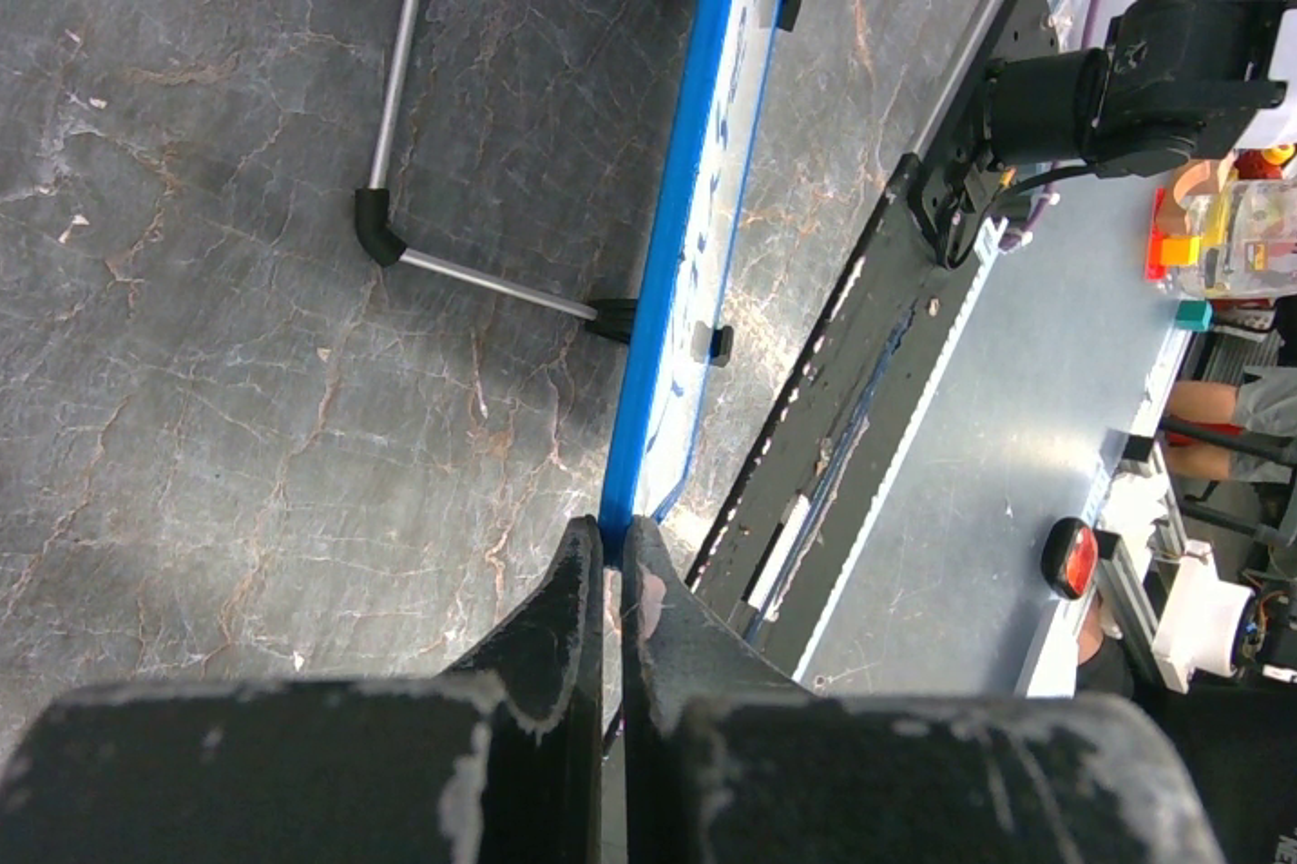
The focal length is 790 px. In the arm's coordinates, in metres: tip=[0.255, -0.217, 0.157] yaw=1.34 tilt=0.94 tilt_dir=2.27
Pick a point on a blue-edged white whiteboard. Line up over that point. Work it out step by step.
Blue-edged white whiteboard: at (727, 46)
Going straight down, the gripper lands at: (338, 433)
Offset right in the picture ≈ 0.017 m
Offset up in the picture ≈ 0.087 m
Picture right, in the arm's axes = (cos(yaw), sin(yaw)) = (cos(1.34), sin(1.34)) = (0.229, 0.973)
Picture up, in the arm's axes = (-sin(yaw), cos(yaw)) = (-0.973, 0.229)
Move = offset right * picture right + offset up * picture up = 0.017 * (0.229, 0.973) + 0.087 * (-0.973, 0.229) = (-0.081, 0.036) m
New position = tip + move = (0.255, -0.217) + (-0.081, 0.036) = (0.174, -0.181) m
Distance to move = sqrt((-0.081)^2 + 0.036^2) = 0.089 m
Already lined up (within 0.02 m)? 0.089 >= 0.02, so no
